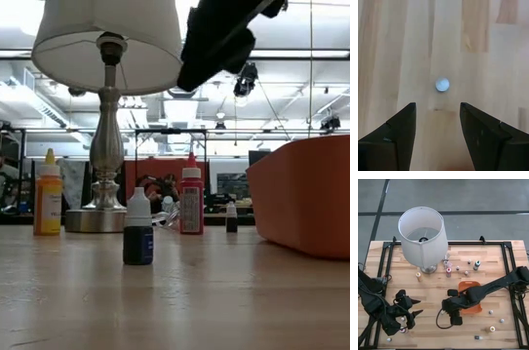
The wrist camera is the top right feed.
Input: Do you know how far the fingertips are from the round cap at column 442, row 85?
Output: Close to 12.4 centimeters.
